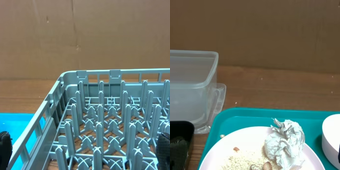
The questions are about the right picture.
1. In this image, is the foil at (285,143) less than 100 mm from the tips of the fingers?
no
